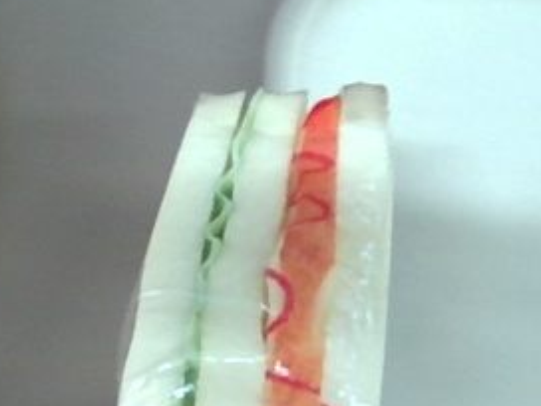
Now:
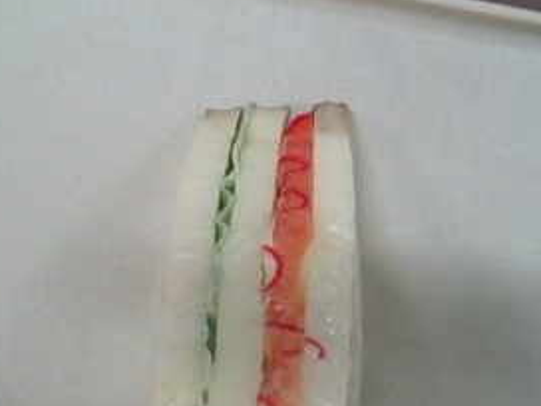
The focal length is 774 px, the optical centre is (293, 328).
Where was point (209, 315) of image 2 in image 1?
moved
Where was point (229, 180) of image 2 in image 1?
moved
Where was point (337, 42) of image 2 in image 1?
out of view
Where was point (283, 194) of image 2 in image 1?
moved
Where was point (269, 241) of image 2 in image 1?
moved
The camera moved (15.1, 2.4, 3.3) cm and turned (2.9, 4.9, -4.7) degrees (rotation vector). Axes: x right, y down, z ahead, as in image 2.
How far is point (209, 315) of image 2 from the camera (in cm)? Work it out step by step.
In image 1: it moved, so can't triangulate
Depth by eye ≈ 18.7 cm
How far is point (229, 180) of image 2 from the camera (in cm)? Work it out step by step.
In image 1: it moved, so can't triangulate
Depth by eye ≈ 21.2 cm
